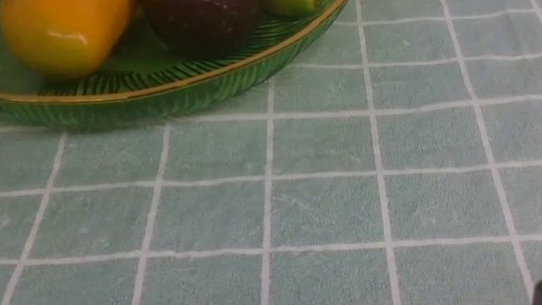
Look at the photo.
depth to the spot at pixel 158,195: 12.4in
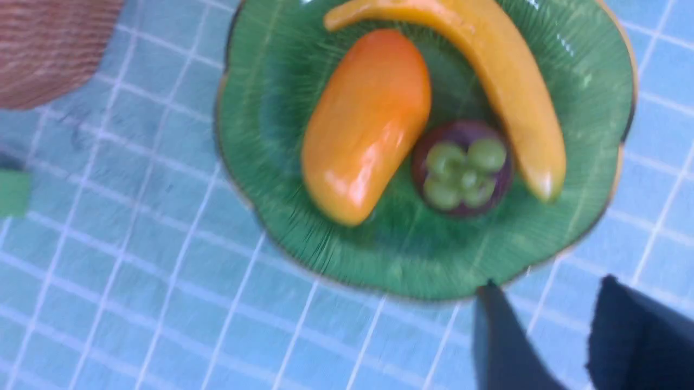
depth to the spot at pixel 391,69: 11.3in
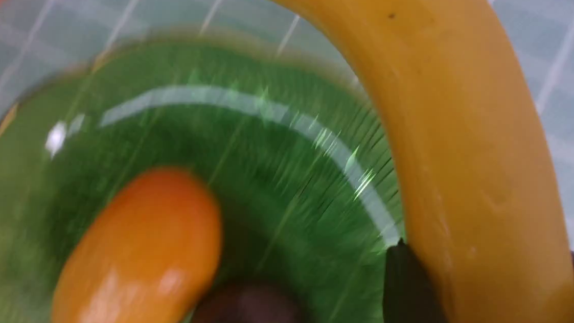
depth to the spot at pixel 97,271: 7.5in
